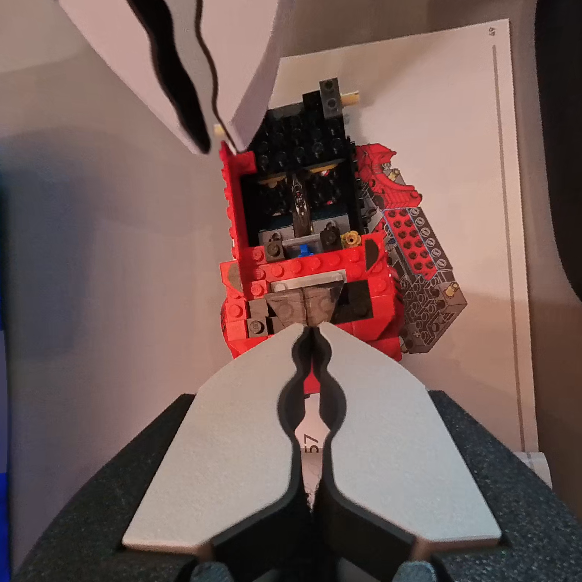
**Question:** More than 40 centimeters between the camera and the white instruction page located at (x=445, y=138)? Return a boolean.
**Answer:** false

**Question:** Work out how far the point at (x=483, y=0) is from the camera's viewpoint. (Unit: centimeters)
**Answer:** ~19.6 centimeters

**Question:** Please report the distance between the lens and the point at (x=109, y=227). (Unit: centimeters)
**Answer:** ~21.6 centimeters

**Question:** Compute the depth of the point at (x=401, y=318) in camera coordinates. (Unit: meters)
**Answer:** ~0.151 meters

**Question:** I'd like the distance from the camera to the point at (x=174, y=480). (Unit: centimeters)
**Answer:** ~7.1 centimeters

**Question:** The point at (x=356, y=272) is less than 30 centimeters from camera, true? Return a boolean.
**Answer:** true

